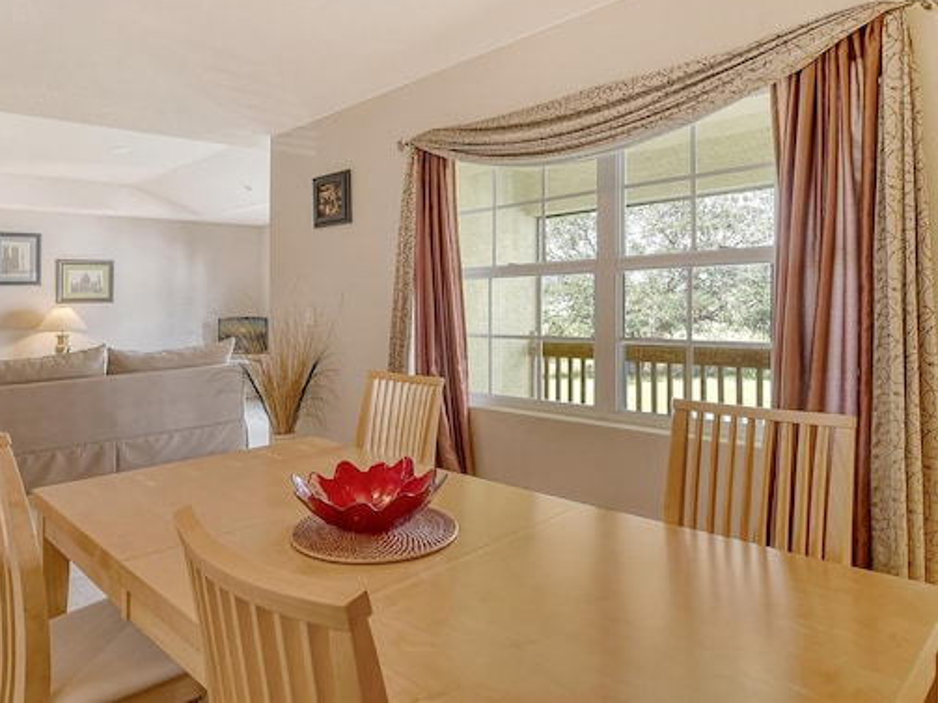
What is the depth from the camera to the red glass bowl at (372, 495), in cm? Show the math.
Edge pixels: (294, 492), (435, 483)
Physical span across the view ≈ 30.5 cm
Span in pixels = √((435 − 294)² + (492 − 483)²) = 141 px
Focal length ≈ 670 px
Depth = focal length × physical span / span in pixels = 670 × 30.5 / 141 = 144.9 cm
